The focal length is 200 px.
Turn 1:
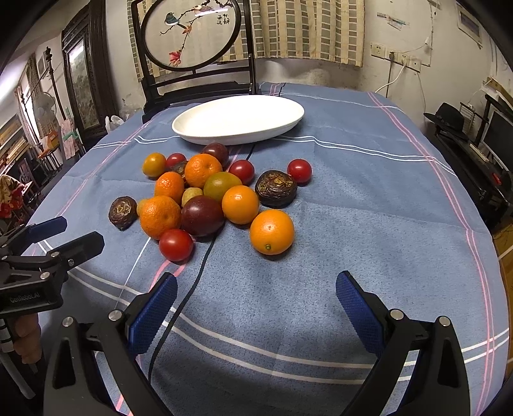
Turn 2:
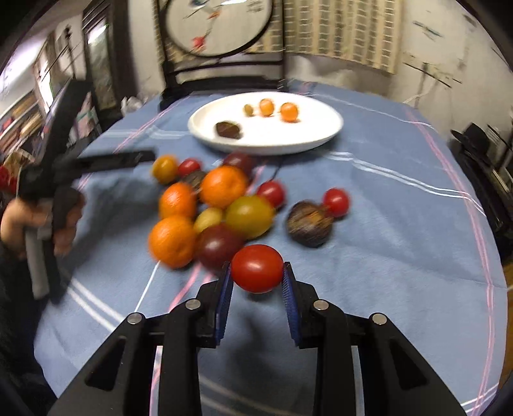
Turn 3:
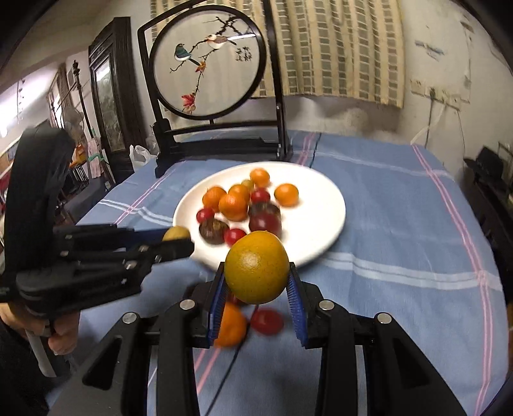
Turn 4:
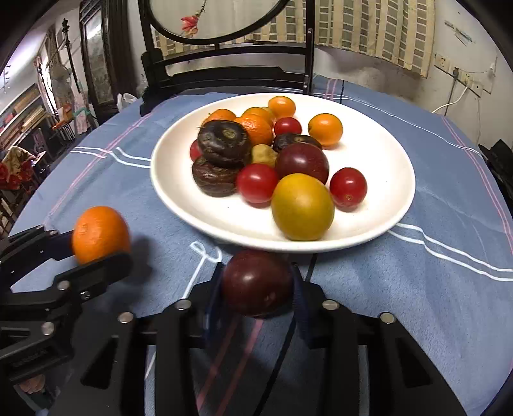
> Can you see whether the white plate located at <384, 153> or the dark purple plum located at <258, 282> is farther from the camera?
Between the white plate located at <384, 153> and the dark purple plum located at <258, 282>, the more distant from the lens is the white plate.
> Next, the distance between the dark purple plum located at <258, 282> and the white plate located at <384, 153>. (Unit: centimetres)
The 3D distance between the dark purple plum located at <258, 282> and the white plate located at <384, 153> comes to 18.8 cm.
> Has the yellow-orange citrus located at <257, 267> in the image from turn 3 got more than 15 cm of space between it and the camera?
no
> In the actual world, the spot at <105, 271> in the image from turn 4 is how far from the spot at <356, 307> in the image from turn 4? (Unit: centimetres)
Measured in 3D, the distance from the spot at <105, 271> in the image from turn 4 to the spot at <356, 307> in the image from turn 4 is 15.2 cm.
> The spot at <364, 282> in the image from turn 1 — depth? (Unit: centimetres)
The distance between the lens and the spot at <364, 282> in the image from turn 1 is 14.3 cm.
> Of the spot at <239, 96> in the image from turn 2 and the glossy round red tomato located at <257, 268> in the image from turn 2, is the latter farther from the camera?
no
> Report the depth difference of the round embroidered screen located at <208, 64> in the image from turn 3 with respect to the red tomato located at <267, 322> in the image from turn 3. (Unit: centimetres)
The round embroidered screen located at <208, 64> in the image from turn 3 is farther from the camera than the red tomato located at <267, 322> in the image from turn 3 by 17.0 cm.
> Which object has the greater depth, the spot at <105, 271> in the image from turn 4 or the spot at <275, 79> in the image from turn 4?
Of the spot at <105, 271> in the image from turn 4 and the spot at <275, 79> in the image from turn 4, the camera is farther from the spot at <275, 79> in the image from turn 4.
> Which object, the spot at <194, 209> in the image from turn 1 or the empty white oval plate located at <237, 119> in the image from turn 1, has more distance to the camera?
Comparing how far the spot at <194, 209> in the image from turn 1 and the empty white oval plate located at <237, 119> in the image from turn 1 are from the camera, the farther is the empty white oval plate located at <237, 119> in the image from turn 1.
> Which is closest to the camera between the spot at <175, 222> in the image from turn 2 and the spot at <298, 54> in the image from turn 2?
Checking the spot at <175, 222> in the image from turn 2 against the spot at <298, 54> in the image from turn 2, the one with less depth is the spot at <175, 222> in the image from turn 2.
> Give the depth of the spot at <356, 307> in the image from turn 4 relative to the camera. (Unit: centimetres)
Relative to the camera, the spot at <356, 307> in the image from turn 4 sits at a depth of 10.6 cm.
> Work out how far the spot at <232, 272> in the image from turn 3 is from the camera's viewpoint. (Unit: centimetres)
As far as I can tell, the spot at <232, 272> in the image from turn 3 is 9.8 cm from the camera.
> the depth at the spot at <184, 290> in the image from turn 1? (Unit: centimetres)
In camera coordinates, the spot at <184, 290> in the image from turn 1 has a depth of 15.0 cm.
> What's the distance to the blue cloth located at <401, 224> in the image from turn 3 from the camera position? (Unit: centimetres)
The blue cloth located at <401, 224> in the image from turn 3 has a depth from the camera of 25.4 cm.
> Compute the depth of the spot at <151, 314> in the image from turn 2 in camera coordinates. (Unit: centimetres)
Looking through the camera, the spot at <151, 314> in the image from turn 2 is about 13.3 cm away.
